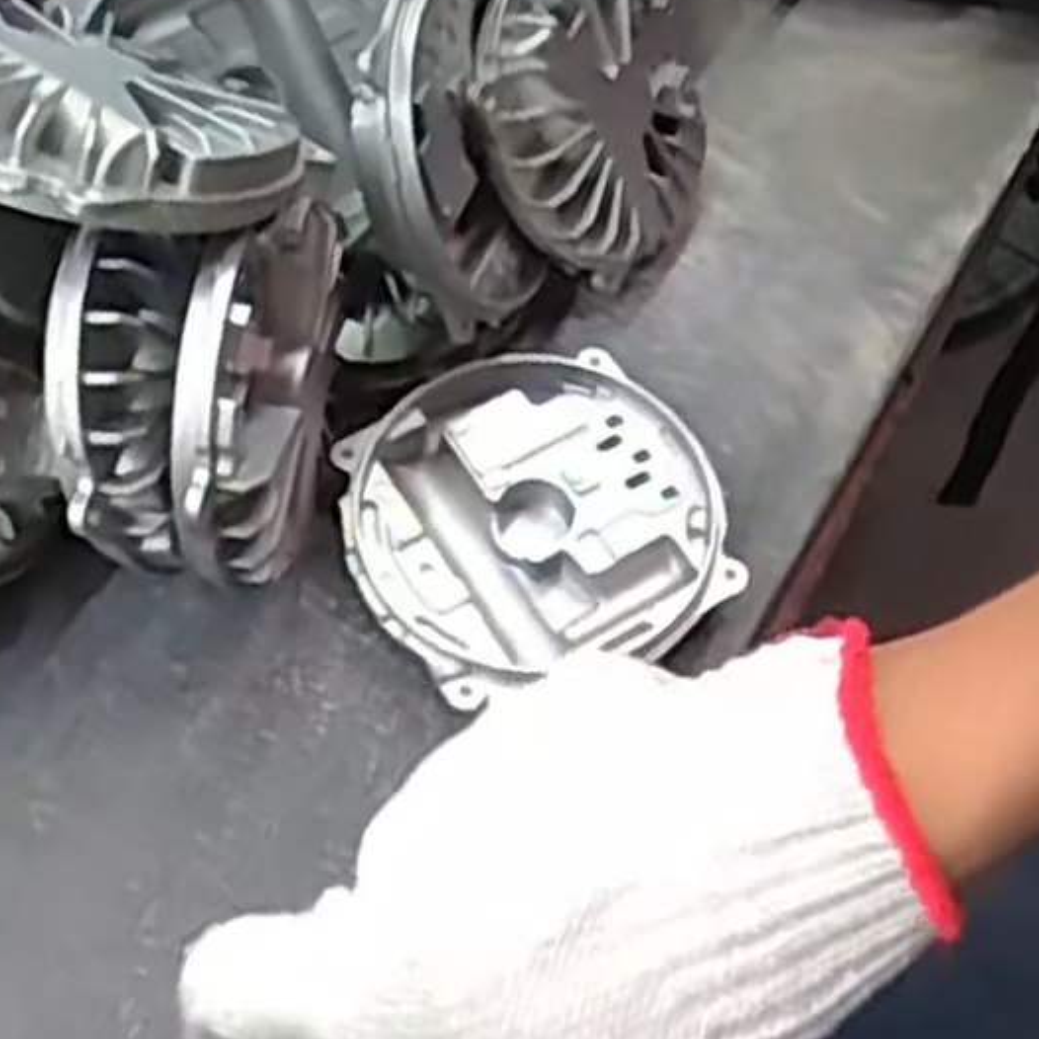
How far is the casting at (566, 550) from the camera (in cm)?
46.7
